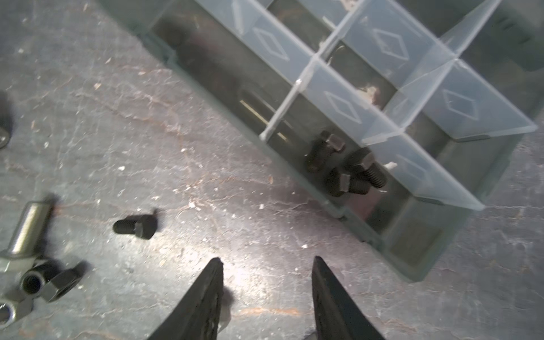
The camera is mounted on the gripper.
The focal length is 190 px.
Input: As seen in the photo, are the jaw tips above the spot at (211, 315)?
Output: Yes.
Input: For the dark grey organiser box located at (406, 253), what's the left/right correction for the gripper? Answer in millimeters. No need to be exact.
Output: Measured left/right from the fingertips, the dark grey organiser box located at (406, 253) sits 112 mm to the right.
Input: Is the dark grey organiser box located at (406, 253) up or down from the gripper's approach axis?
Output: For pointing at the dark grey organiser box located at (406, 253), the required vertical shift in the tool frame is down.
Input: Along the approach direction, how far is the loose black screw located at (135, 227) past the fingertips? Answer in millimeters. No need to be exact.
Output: For the fingertips to be even with the loose black screw located at (135, 227), the arm must advance 57 mm.
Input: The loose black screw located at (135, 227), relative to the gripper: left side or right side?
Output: To line up with the loose black screw located at (135, 227), the gripper must shift left.
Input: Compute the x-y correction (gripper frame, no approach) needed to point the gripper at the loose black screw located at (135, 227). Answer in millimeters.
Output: Aligning the claw with the loose black screw located at (135, 227) in the gripper frame takes 107 mm to the left and 27 mm down.
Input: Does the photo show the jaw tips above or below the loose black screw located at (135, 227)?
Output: The jaw tips appear below the loose black screw located at (135, 227) in the photo.
